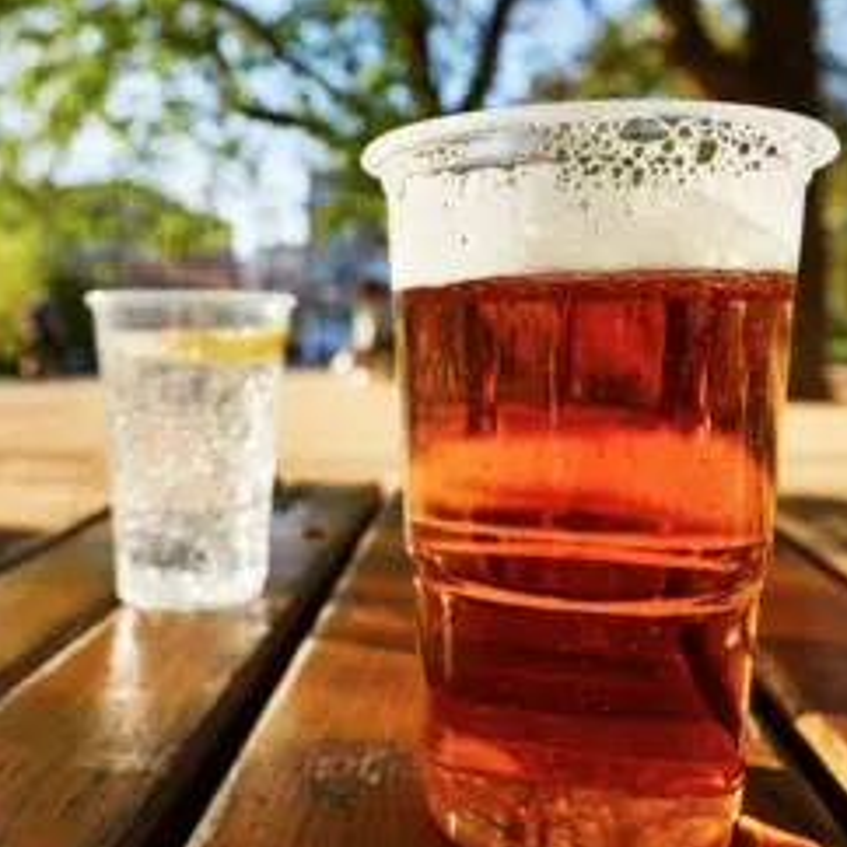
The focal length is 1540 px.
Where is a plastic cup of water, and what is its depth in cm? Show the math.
Pixel: (190, 439)
Edge pixels: (190, 292), (190, 607)
Size in the image = 607 - 292 = 315 px
Physical size ≈ 10.2 cm
Distance = focal length · physical size / size in the image = 1540 · 10.2 / 315 = 49.9 cm
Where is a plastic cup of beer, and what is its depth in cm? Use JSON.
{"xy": [589, 467], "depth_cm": 30.7}
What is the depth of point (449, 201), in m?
0.317
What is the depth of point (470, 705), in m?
0.315
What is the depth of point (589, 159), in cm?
30.4
